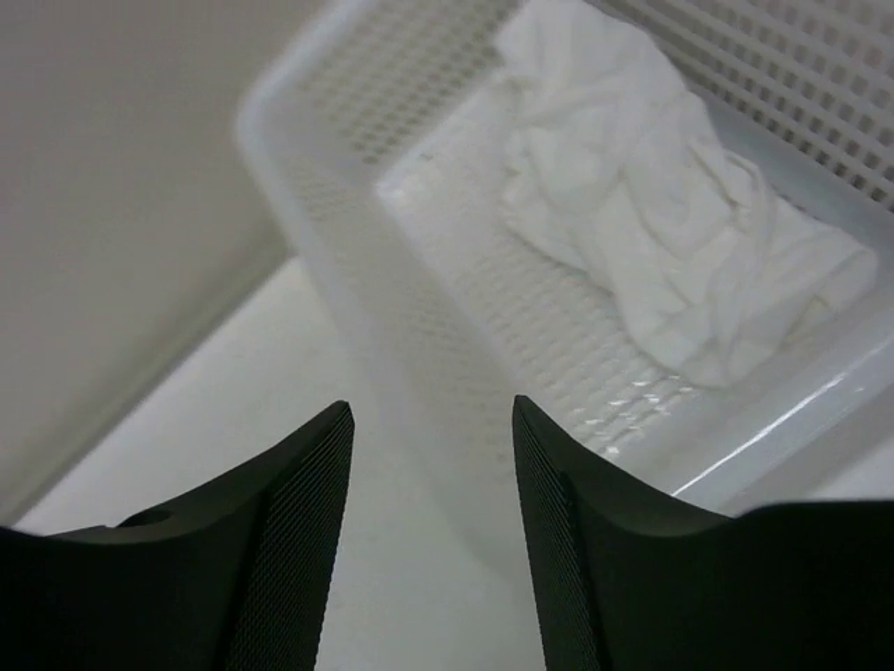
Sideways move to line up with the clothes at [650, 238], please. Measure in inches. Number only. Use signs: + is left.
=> -4.9
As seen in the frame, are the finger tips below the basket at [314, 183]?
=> yes
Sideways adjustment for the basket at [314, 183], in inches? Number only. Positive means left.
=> 3.2
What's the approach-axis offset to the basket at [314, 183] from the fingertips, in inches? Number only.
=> 8.9
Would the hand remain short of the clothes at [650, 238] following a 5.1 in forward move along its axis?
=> yes
